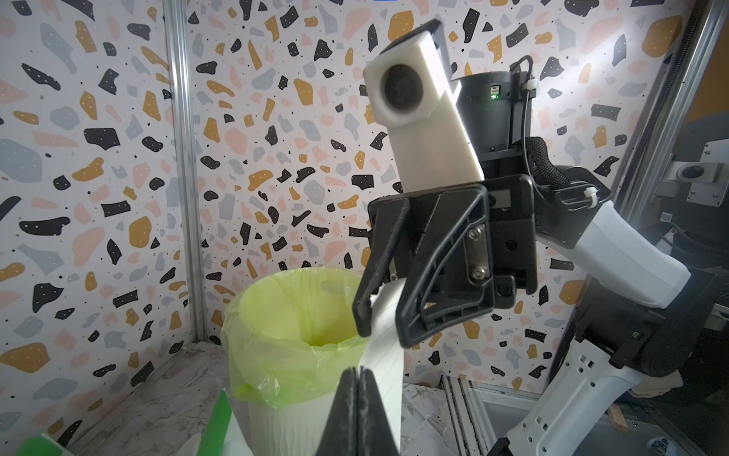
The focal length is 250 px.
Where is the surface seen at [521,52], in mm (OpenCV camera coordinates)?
(346, -372, 547)

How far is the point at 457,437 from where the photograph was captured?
559 mm

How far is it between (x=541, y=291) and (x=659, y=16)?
0.557 metres

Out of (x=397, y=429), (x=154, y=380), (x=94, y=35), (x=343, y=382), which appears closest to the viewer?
(x=343, y=382)

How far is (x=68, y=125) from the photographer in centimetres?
42.2

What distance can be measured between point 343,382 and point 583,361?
16.84 inches

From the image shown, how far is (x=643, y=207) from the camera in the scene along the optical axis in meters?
0.532

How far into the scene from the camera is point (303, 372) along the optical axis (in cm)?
30.5

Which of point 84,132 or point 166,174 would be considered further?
point 166,174

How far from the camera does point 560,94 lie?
54.8cm

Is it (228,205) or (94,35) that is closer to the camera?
(94,35)

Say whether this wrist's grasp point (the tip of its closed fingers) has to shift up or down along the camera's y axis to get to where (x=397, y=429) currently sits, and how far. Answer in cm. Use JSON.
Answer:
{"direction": "down", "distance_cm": 4.2}

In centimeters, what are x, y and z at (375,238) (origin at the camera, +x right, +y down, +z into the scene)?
(0.9, 0.1, 14.1)

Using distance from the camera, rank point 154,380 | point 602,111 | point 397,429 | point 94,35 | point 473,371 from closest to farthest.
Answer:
point 397,429
point 94,35
point 602,111
point 154,380
point 473,371

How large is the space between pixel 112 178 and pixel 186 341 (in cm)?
46.0

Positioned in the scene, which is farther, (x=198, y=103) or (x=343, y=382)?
(x=198, y=103)

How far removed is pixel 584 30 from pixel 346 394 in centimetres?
77.5

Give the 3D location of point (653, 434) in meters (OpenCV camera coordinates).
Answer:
(0.715, 0.445, 0.619)

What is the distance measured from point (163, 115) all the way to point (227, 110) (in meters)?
0.134

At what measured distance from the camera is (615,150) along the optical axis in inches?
21.64

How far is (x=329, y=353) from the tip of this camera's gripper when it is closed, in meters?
0.232

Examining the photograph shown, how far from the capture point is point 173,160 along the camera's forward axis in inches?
24.66

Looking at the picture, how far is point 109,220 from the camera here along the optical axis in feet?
1.636

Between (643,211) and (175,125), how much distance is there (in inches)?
41.83

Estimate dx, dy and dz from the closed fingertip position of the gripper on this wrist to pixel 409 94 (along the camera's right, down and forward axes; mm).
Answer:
(25, -120, 37)

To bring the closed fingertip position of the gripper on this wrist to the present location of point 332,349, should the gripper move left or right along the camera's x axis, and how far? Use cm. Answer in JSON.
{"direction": "left", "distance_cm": 3.5}

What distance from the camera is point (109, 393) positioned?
0.533 m
